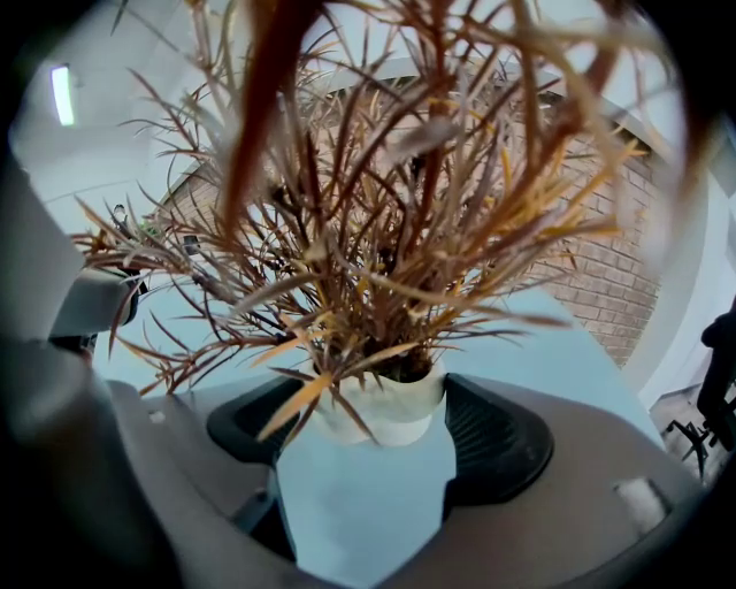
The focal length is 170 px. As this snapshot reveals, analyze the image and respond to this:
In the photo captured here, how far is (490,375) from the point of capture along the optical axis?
154 mm

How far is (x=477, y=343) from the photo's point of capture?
202 mm

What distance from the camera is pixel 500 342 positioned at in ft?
0.655

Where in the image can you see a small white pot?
[385, 408]
